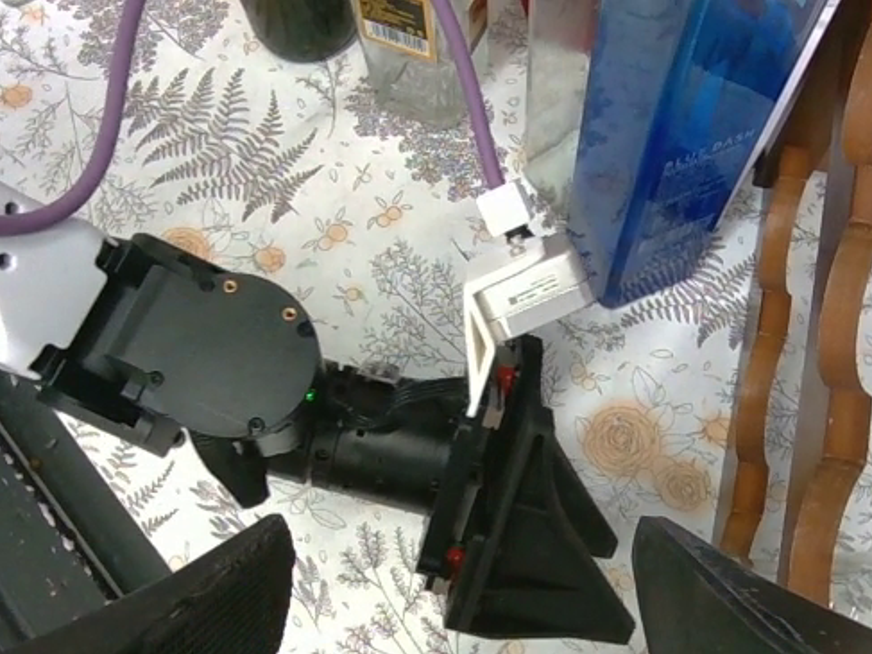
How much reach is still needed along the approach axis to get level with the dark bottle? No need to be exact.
43 cm.
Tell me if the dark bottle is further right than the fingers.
Nope.
